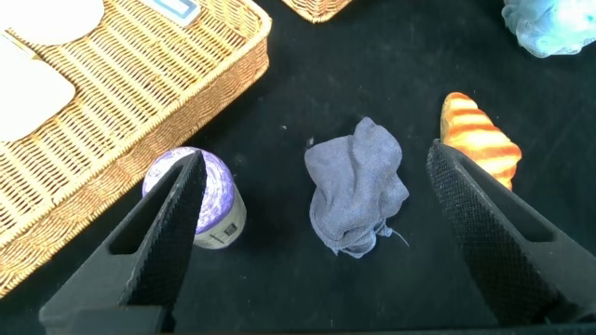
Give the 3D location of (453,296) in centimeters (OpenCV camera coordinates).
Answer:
(16.0, 13.0, 29.8)

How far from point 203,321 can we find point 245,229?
0.09 meters

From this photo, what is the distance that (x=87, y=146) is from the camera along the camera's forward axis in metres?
0.32

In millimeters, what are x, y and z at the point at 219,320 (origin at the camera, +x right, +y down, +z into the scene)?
(-67, 142, 275)

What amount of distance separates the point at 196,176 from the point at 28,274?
28.7cm

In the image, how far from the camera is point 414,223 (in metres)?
0.32

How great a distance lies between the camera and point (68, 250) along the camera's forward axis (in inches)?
11.30

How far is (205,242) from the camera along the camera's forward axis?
23.9cm

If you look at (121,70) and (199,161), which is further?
(121,70)

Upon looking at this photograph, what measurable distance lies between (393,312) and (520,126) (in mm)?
287

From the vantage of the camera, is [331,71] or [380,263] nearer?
[380,263]

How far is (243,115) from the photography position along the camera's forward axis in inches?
13.68

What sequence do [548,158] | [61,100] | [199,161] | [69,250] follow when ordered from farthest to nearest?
[548,158] → [61,100] → [69,250] → [199,161]

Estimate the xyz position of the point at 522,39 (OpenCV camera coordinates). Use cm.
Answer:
(31.4, -17.3, 40.5)

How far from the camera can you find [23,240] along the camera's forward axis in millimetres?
242

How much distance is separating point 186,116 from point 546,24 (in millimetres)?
452

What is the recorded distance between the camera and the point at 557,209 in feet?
1.13

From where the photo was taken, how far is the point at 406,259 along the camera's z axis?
0.31 meters

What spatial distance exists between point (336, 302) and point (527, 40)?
42.3cm

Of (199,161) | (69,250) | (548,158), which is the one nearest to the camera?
(199,161)

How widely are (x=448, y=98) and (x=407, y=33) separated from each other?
4.63 inches

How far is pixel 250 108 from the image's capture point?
1.153 ft

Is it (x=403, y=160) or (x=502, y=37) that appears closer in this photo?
(x=403, y=160)
